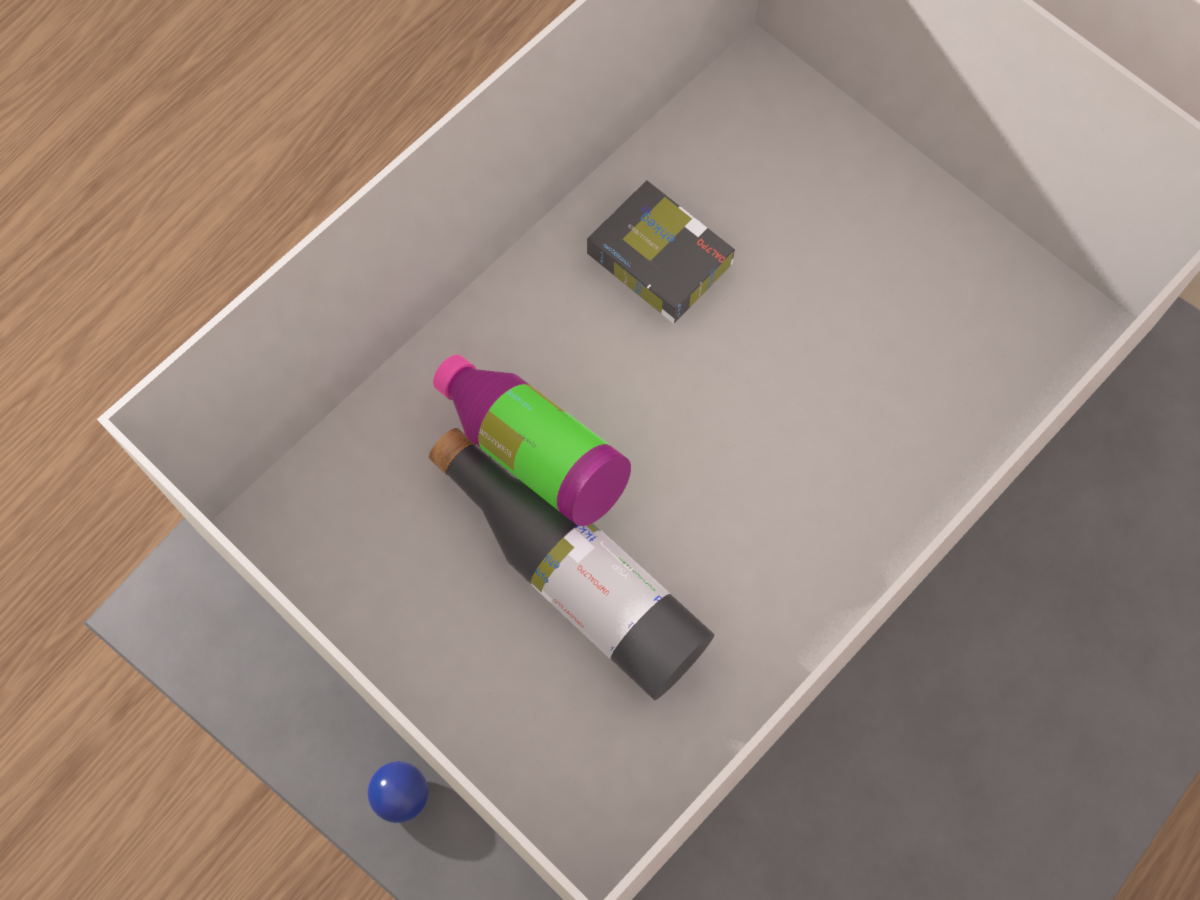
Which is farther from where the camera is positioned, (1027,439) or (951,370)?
(951,370)

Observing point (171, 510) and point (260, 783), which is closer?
point (260, 783)

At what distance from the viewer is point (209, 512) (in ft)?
3.466

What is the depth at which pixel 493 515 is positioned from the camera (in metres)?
1.024

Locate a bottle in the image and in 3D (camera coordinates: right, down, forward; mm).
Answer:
(535, 440), at (-43, -6, 989)

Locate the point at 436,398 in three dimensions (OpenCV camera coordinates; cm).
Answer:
(-12.0, -3.8, 110.1)

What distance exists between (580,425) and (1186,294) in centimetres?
59.0

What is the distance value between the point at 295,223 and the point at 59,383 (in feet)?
1.165

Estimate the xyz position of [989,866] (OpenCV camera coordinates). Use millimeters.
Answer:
(258, 275, 988)

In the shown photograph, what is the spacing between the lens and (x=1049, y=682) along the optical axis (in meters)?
1.030

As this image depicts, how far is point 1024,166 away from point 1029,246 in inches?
3.08

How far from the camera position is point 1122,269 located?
108.7 centimetres

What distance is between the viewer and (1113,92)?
3.143 feet

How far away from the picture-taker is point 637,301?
112.7 centimetres

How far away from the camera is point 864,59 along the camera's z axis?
1.135 m

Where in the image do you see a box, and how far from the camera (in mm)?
(660, 251), 1112 mm

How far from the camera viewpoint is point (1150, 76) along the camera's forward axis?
1.100 m

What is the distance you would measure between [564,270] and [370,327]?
0.167m

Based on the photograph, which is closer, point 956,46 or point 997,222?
point 956,46
